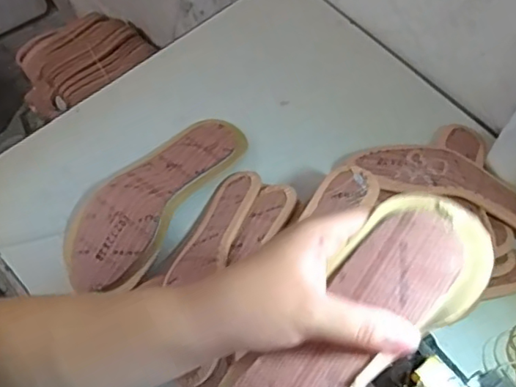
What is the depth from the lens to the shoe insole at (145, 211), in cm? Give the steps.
Edge pixels: (215, 120), (74, 292)
Actual span across the view ~ 24.4 cm
Span in pixels = sqrt((215 - 74)**2 + (292 - 120)**2) = 222 px
Focal length ~ 550 px
Distance = focal length * actual span / span in pixels = 550 * 24.4 / 222 = 60.5 cm
